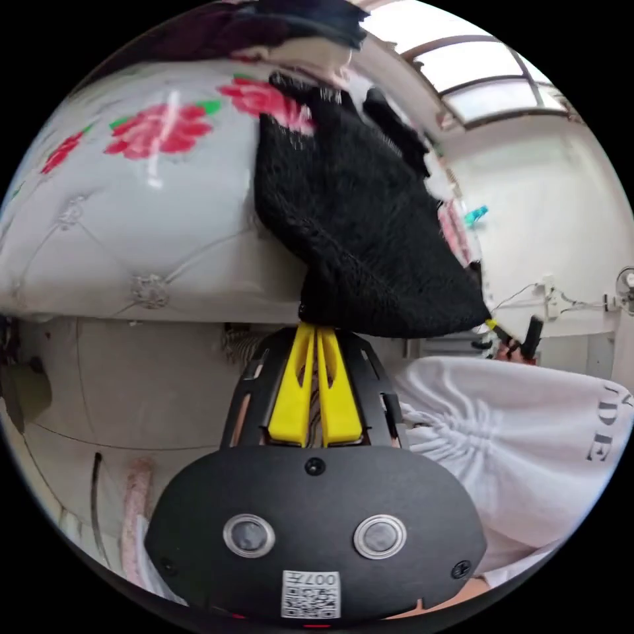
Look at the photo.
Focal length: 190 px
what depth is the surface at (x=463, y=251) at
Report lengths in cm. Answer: around 95.1 cm
